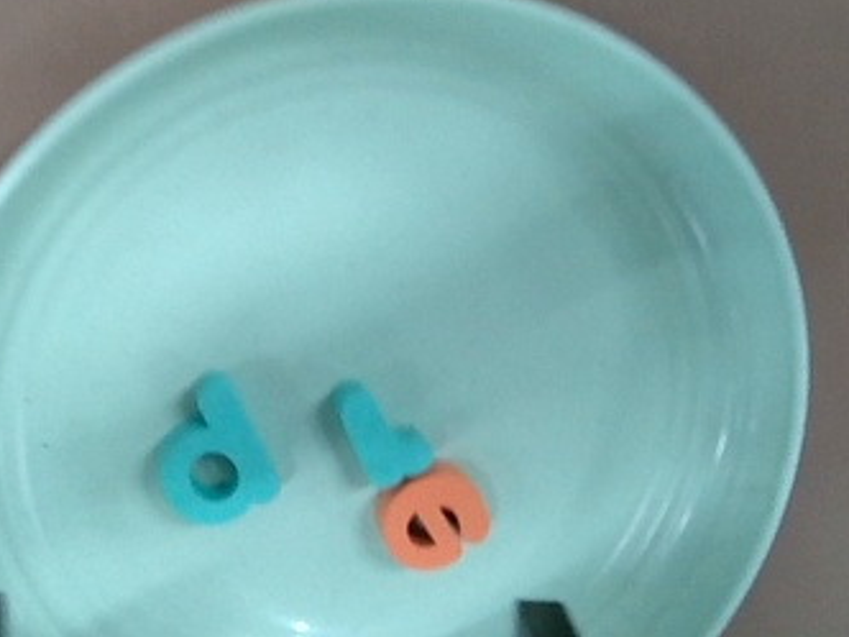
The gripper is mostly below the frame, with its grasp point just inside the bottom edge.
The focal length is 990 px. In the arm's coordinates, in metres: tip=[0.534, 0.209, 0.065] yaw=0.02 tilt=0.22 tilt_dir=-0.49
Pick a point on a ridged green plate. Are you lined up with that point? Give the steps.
Ridged green plate: at (584, 170)
Spot straight below the gripper: (231, 481)
Error right in the image ~ 0.083 m
Error up in the image ~ 0.066 m
Image right, in the arm's axes = (cos(yaw), sin(yaw)) = (cos(0.02), sin(0.02)) = (1.000, 0.020)
Image up, in the arm's axes = (-sin(yaw), cos(yaw)) = (-0.020, 1.000)
Move = error right * image right + error up * image up = 0.083 * (1.000, 0.020) + 0.066 * (-0.020, 1.000) = (0.082, 0.068) m
New position = tip + move = (0.534, 0.209) + (0.082, 0.068) = (0.616, 0.277) m
Distance to move = sqrt(0.082**2 + 0.068**2) = 0.107 m
Lined up (within 0.02 m)? 0.107 >= 0.02, so no
